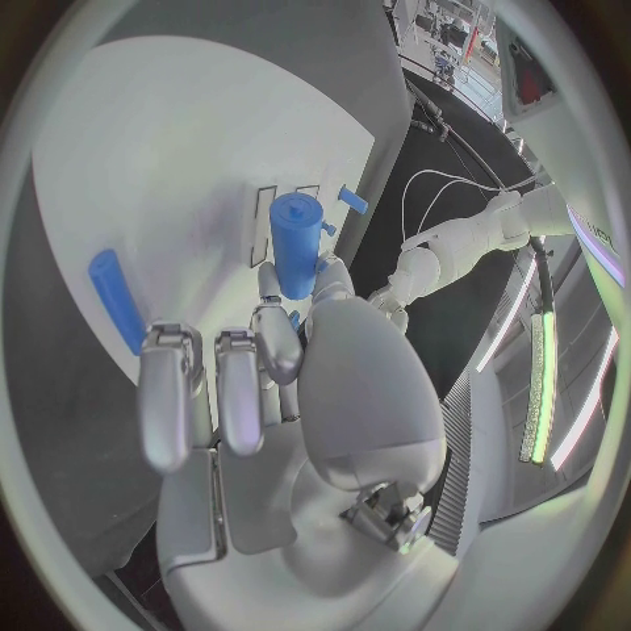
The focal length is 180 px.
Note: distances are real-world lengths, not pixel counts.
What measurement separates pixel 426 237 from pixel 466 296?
714mm

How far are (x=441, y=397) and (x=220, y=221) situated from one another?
4.691 feet

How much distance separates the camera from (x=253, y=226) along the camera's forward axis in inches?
4.87

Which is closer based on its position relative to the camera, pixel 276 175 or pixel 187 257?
pixel 187 257

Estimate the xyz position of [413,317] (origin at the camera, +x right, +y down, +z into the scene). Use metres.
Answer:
(0.615, 0.013, 0.946)

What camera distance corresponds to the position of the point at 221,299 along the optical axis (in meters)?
0.14

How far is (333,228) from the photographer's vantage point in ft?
0.74

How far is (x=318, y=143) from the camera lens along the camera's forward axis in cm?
13.8

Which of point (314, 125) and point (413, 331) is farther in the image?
point (413, 331)

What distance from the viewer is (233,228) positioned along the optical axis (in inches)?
4.41

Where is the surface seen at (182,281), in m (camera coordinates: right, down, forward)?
(-0.080, -0.017, 0.095)

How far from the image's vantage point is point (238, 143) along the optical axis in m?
0.08

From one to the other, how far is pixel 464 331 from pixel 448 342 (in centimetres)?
11.0

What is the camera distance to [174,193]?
6.4cm

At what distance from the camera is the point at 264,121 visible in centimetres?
8.3

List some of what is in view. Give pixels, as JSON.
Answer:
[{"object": "blue peg", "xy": [117, 296]}, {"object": "blue cylinder", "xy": [296, 243]}]

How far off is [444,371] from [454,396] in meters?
0.53

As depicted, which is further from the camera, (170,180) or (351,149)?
(351,149)
